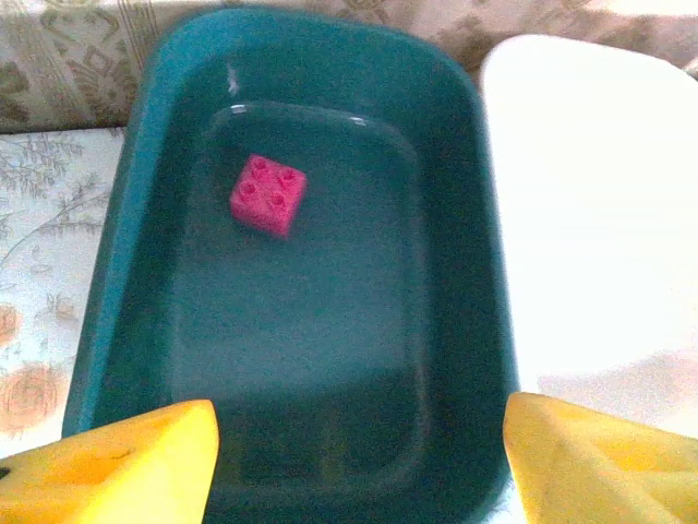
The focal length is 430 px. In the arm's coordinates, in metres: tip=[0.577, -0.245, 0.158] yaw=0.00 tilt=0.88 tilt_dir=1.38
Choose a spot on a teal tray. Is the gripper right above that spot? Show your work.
Teal tray: at (327, 328)
Going straight down, the gripper lands at: (302, 434)
Offset right in the image ≈ 0.012 m
Offset up in the image ≈ 0.053 m
Image right, in the arm's axes = (cos(yaw), sin(yaw)) = (cos(0.00), sin(0.00)) = (1.000, 0.000)
Image up, in the arm's axes = (-sin(yaw), cos(yaw)) = (0.000, 1.000)
Move = offset right × image right + offset up × image up = 0.012 × (1.000, 0.000) + 0.053 × (0.000, 1.000) = (0.012, 0.053) m
Target = tip + move = (0.577, -0.245) + (0.012, 0.053) = (0.589, -0.192) m
Distance to move = √(0.012² + 0.053²) = 0.054 m
Lined up (within 0.02 m)? 0.054 ≥ 0.02, so no
